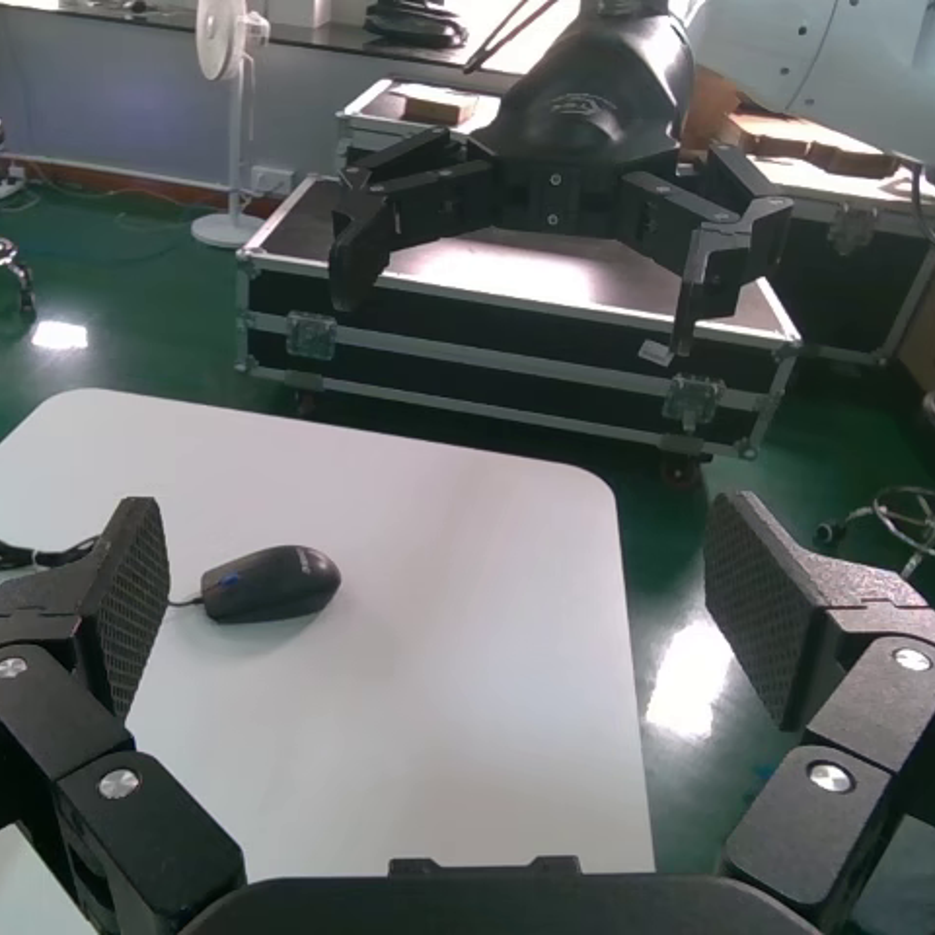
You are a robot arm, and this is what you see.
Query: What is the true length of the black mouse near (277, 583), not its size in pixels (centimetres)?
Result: 10.9 cm
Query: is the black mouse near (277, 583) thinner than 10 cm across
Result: yes
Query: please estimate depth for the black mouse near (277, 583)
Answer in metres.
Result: 0.658 m
